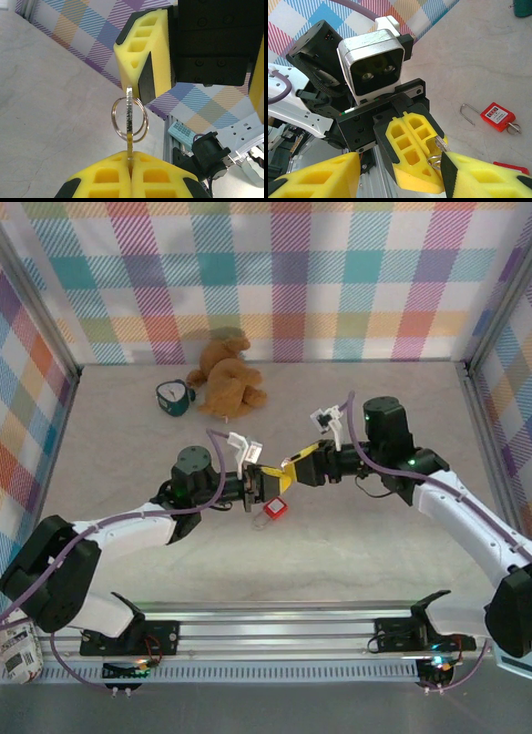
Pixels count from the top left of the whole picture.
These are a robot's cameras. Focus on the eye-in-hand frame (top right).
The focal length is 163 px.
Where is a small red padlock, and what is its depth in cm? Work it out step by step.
Pixel: (496, 116)
Edge pixels: (489, 124), (495, 102)
Size in pixels = √((495 - 489)² + (124 - 102)²) = 23 px
Actual size ≈ 4.5 cm
Distance = focal length · actual size / size in pixels = 163 · 4.5 / 23 = 31.9 cm
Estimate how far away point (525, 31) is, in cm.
38.1
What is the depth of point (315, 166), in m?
0.07
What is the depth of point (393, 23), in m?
0.14
